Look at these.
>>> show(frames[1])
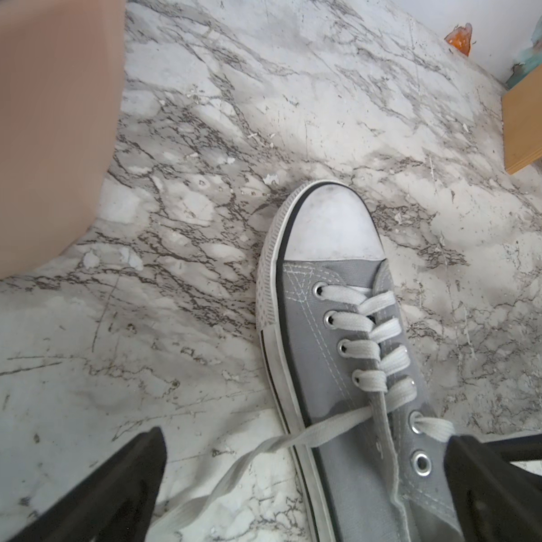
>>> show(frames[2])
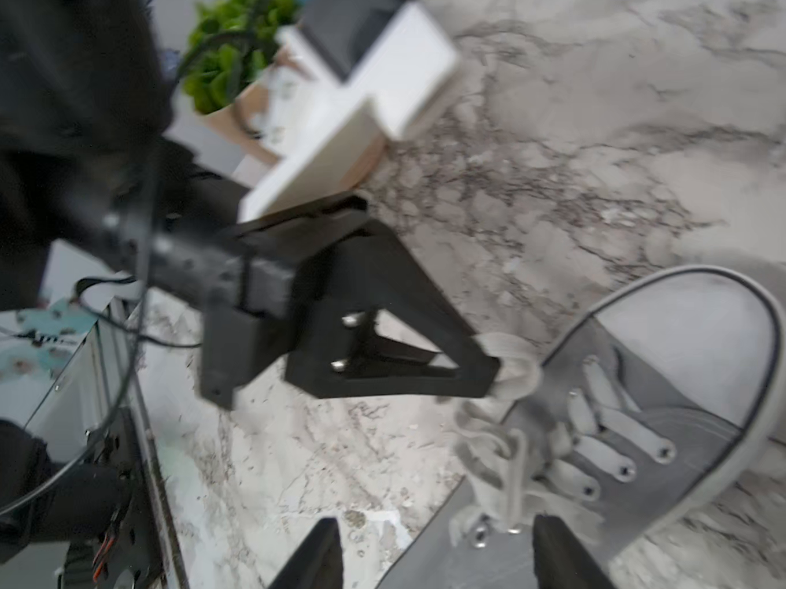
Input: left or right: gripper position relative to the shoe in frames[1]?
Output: left
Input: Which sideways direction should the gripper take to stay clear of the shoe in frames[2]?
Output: left
